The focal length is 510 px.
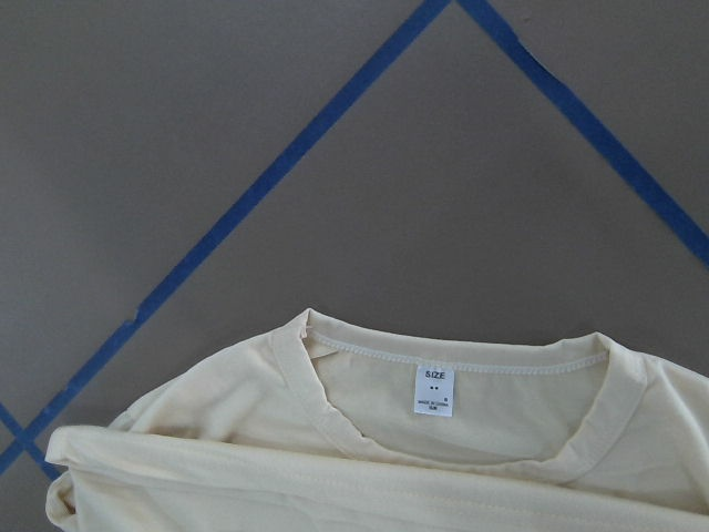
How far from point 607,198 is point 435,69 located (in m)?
0.106

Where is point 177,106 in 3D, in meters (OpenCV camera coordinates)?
(-0.102, -0.090, 0.293)

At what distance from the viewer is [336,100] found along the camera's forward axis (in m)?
0.273

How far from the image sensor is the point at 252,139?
28.6 centimetres

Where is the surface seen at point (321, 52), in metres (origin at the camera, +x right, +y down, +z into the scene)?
(-0.018, -0.112, 0.271)

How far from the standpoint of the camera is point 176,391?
1.018 feet

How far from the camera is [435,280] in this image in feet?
0.894

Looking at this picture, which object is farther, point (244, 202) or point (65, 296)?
point (65, 296)

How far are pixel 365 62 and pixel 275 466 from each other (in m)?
0.232

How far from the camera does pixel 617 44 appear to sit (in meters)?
0.239

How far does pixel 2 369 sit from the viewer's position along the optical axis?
13.54 inches

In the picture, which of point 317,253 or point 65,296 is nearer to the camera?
point 317,253

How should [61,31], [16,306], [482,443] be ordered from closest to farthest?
[482,443]
[61,31]
[16,306]

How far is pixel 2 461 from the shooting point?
14.01 inches

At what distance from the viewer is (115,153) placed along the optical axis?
0.305m

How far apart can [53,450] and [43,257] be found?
0.119m

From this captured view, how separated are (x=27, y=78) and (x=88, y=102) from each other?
0.152ft

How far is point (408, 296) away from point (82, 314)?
0.207 metres

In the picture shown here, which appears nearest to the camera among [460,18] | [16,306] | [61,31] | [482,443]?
[460,18]

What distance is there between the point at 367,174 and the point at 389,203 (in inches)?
0.77

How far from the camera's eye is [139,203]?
305 mm

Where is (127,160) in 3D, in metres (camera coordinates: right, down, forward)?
(-0.135, -0.062, 0.304)

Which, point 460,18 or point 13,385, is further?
point 13,385
